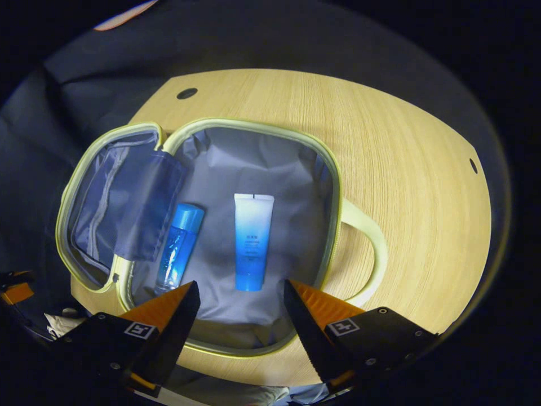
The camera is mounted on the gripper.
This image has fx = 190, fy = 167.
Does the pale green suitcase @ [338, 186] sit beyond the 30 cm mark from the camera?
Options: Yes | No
No
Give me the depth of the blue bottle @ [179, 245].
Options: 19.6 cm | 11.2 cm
19.6 cm
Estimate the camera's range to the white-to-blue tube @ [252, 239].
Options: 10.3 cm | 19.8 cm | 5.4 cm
19.8 cm
